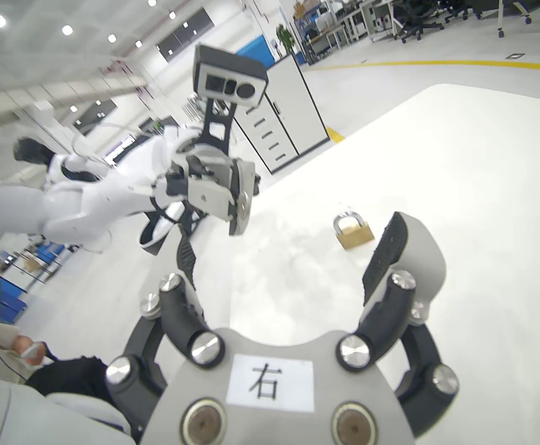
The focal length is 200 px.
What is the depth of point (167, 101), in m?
5.962
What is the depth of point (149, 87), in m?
5.735
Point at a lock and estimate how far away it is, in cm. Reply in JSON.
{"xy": [353, 234], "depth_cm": 26.9}
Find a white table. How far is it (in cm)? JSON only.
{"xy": [442, 169], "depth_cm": 28.3}
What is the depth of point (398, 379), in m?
0.158
